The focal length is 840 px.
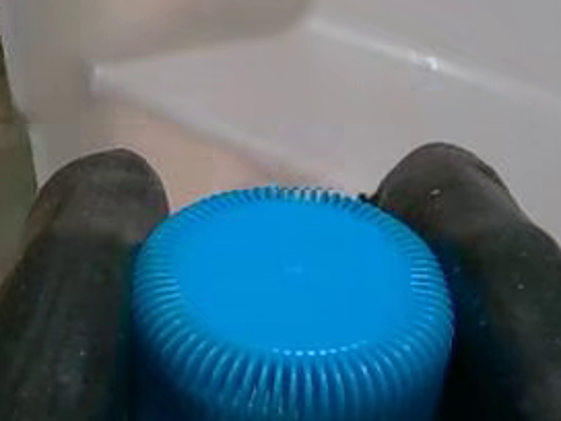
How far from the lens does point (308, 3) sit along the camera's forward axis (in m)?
0.248

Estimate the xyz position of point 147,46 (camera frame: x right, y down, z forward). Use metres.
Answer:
(-0.040, -0.049, 0.246)

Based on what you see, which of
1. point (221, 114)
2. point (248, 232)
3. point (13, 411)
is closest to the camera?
point (13, 411)

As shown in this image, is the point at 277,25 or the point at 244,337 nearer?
the point at 244,337

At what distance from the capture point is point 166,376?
0.070 metres

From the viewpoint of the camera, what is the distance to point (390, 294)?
0.074m

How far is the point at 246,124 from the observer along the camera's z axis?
0.692 feet

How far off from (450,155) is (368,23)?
0.491 ft

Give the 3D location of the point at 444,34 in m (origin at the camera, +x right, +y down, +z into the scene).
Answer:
(0.044, -0.047, 0.226)

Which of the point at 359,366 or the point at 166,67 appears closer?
the point at 359,366

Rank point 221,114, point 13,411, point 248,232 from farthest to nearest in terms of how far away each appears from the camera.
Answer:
point 221,114 > point 248,232 > point 13,411

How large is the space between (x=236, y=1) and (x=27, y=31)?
0.063 meters

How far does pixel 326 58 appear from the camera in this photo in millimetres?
233

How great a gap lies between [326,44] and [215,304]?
0.580 ft

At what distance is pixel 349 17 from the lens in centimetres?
24.2

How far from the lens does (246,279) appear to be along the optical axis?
2.95 inches

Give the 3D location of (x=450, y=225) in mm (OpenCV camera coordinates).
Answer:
(16, 1, 83)

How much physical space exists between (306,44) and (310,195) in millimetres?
160

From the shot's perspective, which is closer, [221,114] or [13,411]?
[13,411]

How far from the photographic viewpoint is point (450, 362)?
0.076 meters

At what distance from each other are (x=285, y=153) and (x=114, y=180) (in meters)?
0.117

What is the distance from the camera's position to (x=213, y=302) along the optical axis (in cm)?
7.2
